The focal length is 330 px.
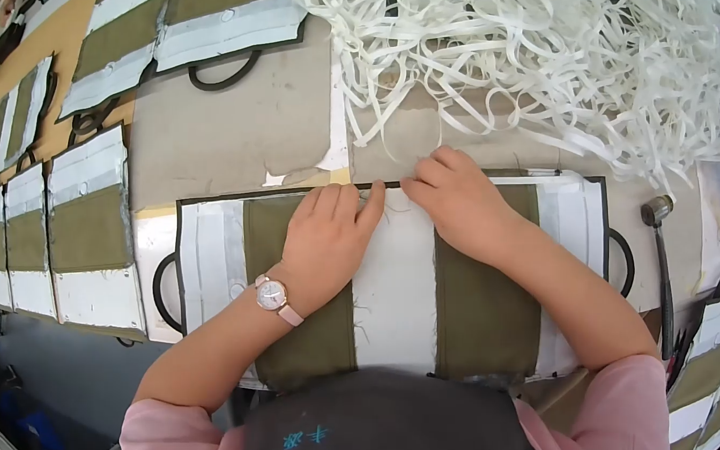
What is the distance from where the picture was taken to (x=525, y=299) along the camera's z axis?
0.328 metres

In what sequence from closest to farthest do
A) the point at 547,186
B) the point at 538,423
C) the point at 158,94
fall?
the point at 538,423, the point at 547,186, the point at 158,94

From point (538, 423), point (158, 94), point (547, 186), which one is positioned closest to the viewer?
point (538, 423)

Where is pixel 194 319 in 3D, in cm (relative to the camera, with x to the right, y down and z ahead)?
(-20.6, 11.8, 36.3)

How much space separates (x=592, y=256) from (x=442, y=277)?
7.43 inches

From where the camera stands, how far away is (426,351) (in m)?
0.340

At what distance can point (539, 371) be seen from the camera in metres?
0.321

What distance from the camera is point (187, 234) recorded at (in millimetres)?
368

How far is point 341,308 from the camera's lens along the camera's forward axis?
35.1cm

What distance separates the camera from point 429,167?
0.302 m

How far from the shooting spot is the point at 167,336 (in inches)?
15.27

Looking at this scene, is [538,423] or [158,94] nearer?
[538,423]

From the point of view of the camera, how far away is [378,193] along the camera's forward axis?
0.338 m

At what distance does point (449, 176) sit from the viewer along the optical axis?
288 mm

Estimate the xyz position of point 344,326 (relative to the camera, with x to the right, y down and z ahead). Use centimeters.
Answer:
(-1.6, 11.1, 34.9)

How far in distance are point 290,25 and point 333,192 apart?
0.237 metres

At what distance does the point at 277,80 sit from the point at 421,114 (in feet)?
0.595

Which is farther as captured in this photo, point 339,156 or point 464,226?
point 339,156

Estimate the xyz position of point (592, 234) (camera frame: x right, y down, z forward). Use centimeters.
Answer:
(27.2, 1.0, 31.6)

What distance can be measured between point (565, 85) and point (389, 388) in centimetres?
39.5

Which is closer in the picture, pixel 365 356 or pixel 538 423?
pixel 538 423

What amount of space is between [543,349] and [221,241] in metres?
0.401

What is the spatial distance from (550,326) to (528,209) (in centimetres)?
13.9
